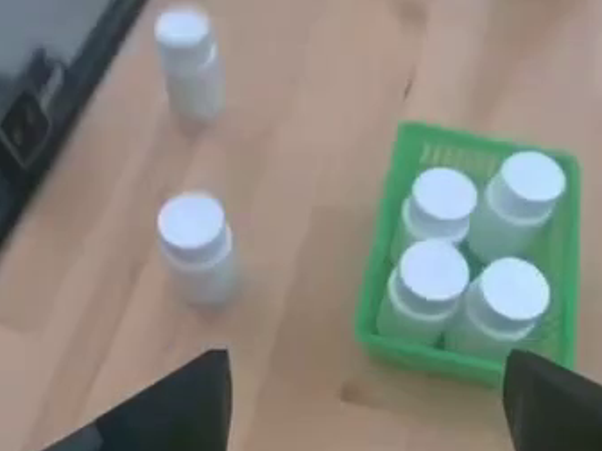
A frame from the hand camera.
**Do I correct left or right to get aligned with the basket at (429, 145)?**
right

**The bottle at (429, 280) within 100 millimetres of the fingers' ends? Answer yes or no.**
no

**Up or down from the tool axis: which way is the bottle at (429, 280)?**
down

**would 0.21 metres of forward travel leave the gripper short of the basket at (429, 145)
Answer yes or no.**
yes

